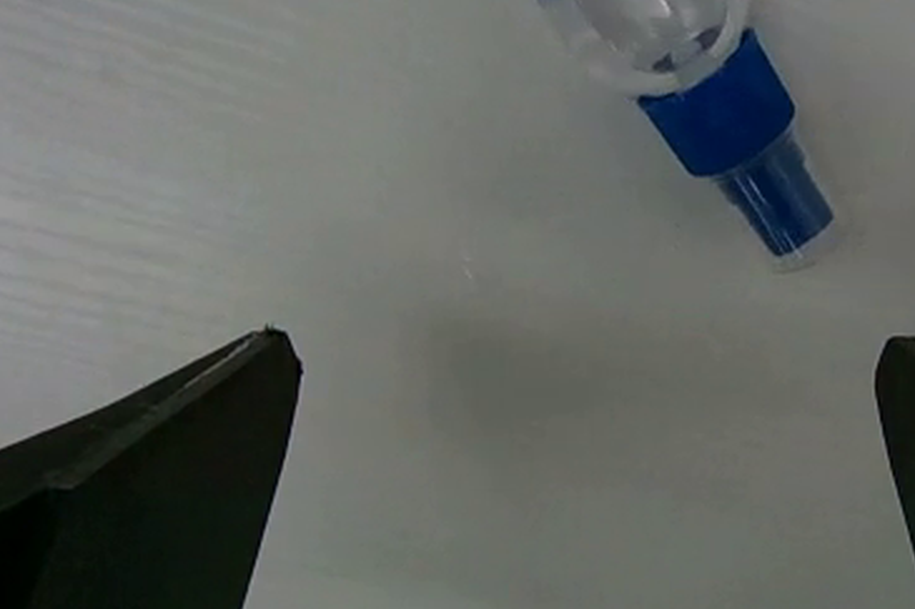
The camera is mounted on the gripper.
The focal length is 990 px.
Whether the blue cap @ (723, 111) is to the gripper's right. yes
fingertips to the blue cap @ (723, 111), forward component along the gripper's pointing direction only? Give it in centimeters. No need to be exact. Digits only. 4
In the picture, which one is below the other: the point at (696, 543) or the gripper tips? the point at (696, 543)
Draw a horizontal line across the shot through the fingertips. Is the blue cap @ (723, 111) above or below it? above
